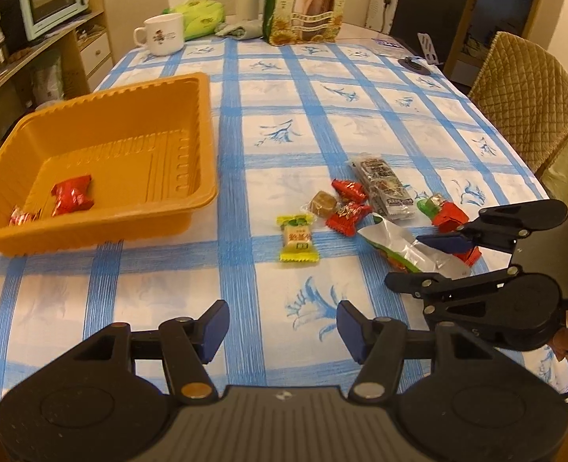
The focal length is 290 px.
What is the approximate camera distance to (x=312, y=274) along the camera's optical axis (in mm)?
238

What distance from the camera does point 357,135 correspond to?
364mm

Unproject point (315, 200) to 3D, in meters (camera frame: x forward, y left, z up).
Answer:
(0.269, -0.029, 0.028)

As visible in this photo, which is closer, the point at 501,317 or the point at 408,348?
the point at 408,348

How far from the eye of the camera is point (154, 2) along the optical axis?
924 millimetres

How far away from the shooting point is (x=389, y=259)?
0.787 feet

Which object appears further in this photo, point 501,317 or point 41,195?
point 41,195

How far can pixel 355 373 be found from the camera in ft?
0.628

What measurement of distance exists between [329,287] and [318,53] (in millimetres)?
533

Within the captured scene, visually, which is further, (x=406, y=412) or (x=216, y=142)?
(x=216, y=142)

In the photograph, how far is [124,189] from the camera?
27.4 cm

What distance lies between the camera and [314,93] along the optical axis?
42.5cm

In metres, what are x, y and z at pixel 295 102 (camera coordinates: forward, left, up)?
(0.401, -0.017, 0.187)

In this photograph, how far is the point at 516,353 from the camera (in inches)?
7.81

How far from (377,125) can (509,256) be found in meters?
0.252

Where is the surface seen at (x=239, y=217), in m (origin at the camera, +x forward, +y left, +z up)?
(0.266, 0.040, 0.012)

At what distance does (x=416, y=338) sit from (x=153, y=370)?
177mm

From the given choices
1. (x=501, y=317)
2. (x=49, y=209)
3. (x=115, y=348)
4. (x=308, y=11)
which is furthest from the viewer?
(x=308, y=11)

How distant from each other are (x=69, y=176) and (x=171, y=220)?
7.47 inches

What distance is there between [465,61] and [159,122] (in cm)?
343.1

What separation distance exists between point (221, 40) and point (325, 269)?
601 mm

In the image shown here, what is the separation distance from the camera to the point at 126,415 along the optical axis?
0.046 meters

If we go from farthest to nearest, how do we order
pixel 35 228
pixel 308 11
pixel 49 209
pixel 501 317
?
pixel 308 11 > pixel 49 209 > pixel 35 228 > pixel 501 317
